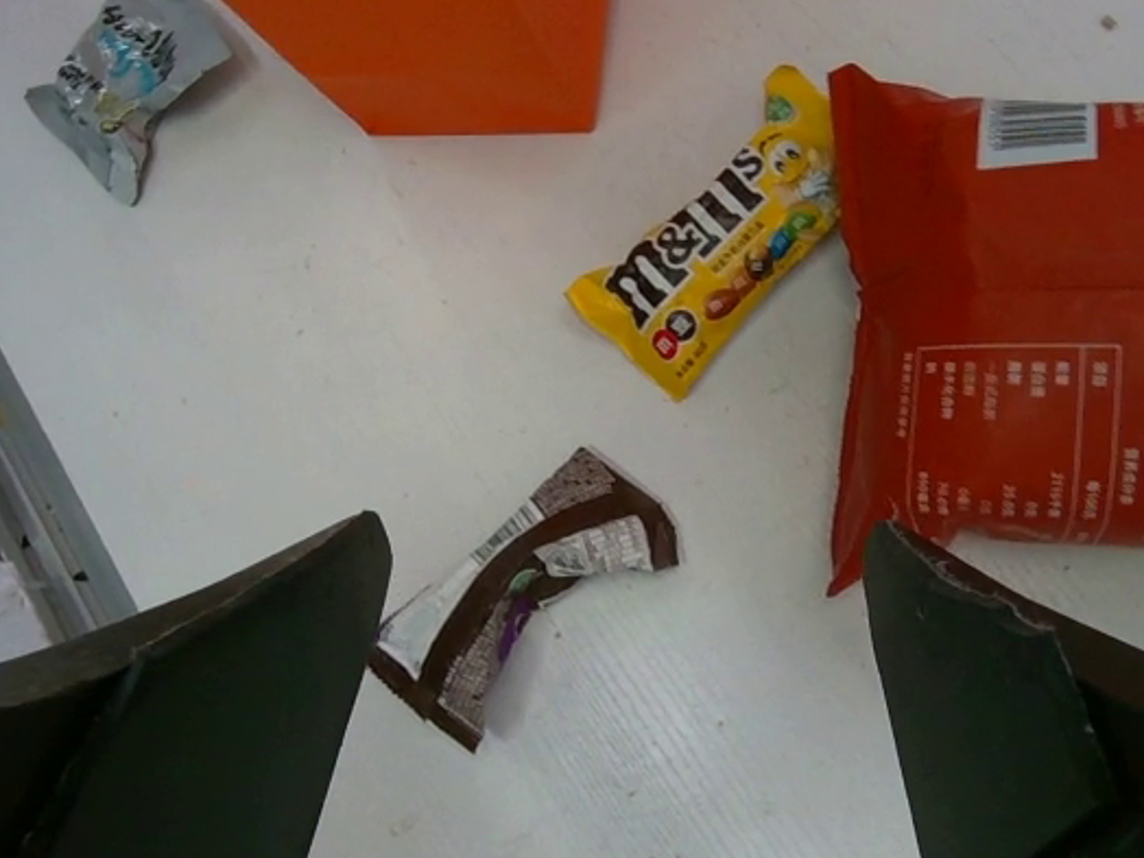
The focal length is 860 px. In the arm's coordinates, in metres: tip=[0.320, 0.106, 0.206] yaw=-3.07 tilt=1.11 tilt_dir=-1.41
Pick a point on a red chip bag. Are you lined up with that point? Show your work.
Red chip bag: at (1107, 346)
Where the gripper would land, going straight down: (733, 589)
Error right in the image ≈ 0.115 m
Error up in the image ≈ 0.063 m
Image right, in the arm's axes = (cos(yaw), sin(yaw)) = (cos(-3.07), sin(-3.07)) = (-0.997, -0.072)
Image up, in the arm's axes = (-sin(yaw), cos(yaw)) = (0.072, -0.997)
Move = error right * image right + error up * image up = 0.115 * (-0.997, -0.072) + 0.063 * (0.072, -0.997) = (-0.110, -0.071) m
Target = tip + move = (0.320, 0.106) + (-0.110, -0.071) = (0.210, 0.035) m
Length of the move = sqrt((-0.110)^2 + (-0.071)^2) = 0.131 m
Lined up (within 0.02 m)? 0.131 >= 0.02, so no
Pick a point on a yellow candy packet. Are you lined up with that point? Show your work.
Yellow candy packet: at (699, 269)
Where the gripper would land, going straight down: (733, 589)
Error right in the image ≈ -0.008 m
Error up in the image ≈ 0.121 m
Image right, in the arm's axes = (cos(yaw), sin(yaw)) = (cos(-3.07), sin(-3.07)) = (-0.997, -0.072)
Image up, in the arm's axes = (-sin(yaw), cos(yaw)) = (0.072, -0.997)
Move = error right * image right + error up * image up = -0.008 * (-0.997, -0.072) + 0.121 * (0.072, -0.997) = (0.017, -0.120) m
Target = tip + move = (0.320, 0.106) + (0.017, -0.120) = (0.337, -0.014) m
Length of the move = sqrt(0.017^2 + (-0.120)^2) = 0.121 m
Lined up (within 0.02 m)? 0.121 >= 0.02, so no
